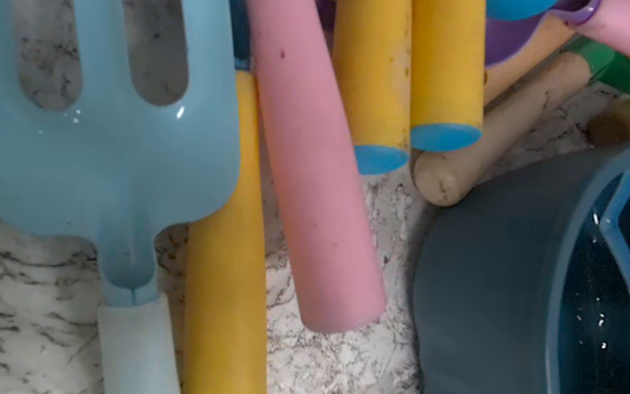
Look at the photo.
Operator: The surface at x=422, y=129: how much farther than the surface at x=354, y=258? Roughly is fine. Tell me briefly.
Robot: About 27mm further away.
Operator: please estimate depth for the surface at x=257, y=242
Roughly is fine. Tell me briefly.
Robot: Around 138mm.
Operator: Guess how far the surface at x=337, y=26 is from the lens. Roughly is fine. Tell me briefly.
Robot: Looks like 155mm.
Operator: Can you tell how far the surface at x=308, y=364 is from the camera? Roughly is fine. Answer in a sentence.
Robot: It's 179mm away.
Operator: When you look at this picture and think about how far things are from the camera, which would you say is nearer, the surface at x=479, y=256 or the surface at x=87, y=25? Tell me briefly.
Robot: the surface at x=87, y=25
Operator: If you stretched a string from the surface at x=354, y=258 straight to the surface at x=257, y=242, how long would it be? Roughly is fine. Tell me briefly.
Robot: Close to 27mm.
